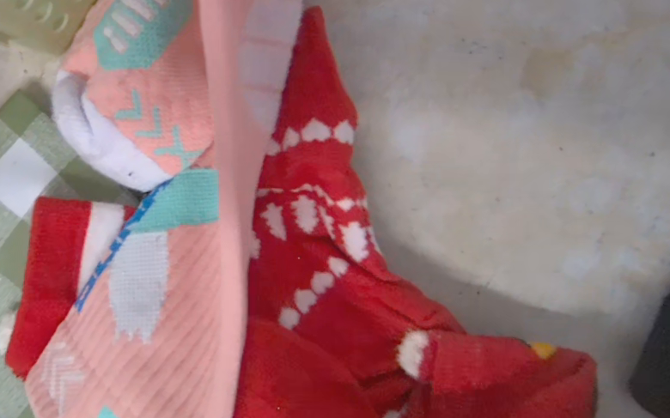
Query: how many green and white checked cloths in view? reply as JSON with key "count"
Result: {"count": 1}
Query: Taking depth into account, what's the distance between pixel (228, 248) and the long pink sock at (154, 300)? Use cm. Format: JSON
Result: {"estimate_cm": 4.3}
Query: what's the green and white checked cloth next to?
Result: It's next to the socks, on their left side.
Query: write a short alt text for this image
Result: Red and pink patterned socks lie in a pile on a pale, worn surface.
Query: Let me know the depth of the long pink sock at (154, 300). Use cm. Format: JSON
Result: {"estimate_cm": 19.5}
